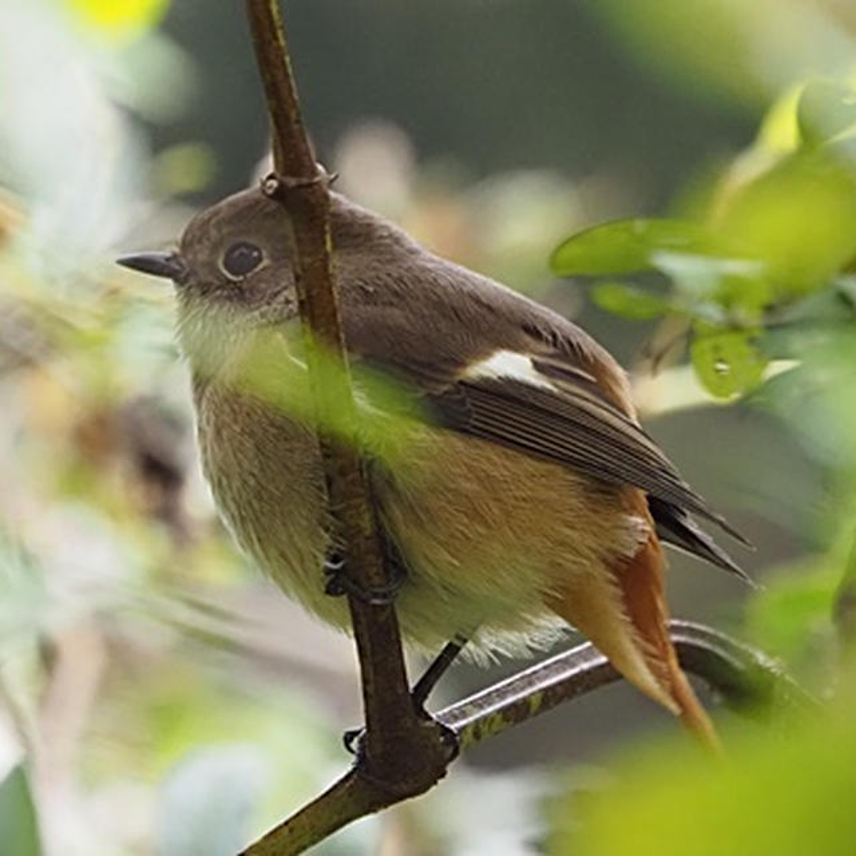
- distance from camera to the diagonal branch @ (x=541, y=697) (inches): 15
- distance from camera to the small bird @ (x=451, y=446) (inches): 17
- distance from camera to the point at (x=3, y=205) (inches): 21
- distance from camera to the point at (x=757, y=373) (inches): 14
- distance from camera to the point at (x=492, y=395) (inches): 17
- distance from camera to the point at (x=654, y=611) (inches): 17
